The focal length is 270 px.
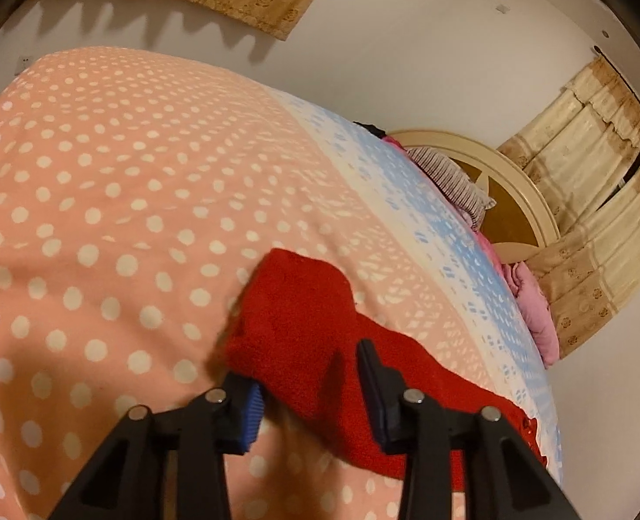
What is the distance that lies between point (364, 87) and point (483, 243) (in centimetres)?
151.8

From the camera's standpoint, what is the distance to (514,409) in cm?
27.9

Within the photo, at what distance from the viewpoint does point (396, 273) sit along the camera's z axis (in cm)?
26.9

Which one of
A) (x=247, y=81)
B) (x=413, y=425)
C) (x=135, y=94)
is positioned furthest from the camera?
(x=247, y=81)

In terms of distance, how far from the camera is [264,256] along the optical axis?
0.154 meters

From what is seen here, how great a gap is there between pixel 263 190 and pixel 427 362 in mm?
184

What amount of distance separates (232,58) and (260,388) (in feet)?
5.024

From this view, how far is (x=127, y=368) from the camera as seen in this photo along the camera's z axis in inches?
2.84

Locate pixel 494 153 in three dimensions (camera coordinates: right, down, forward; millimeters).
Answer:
(1169, -737, 1402)

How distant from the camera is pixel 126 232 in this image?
103 millimetres

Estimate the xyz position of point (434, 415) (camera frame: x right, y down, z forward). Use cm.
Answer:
(3.3, 4.4, 6.1)

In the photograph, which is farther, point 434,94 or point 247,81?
point 434,94

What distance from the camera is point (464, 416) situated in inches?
2.49

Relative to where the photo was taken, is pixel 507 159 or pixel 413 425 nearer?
pixel 413 425

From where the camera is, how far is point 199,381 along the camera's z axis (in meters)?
0.088

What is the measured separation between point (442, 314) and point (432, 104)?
6.226 feet

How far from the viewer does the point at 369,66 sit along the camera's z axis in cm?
164.1
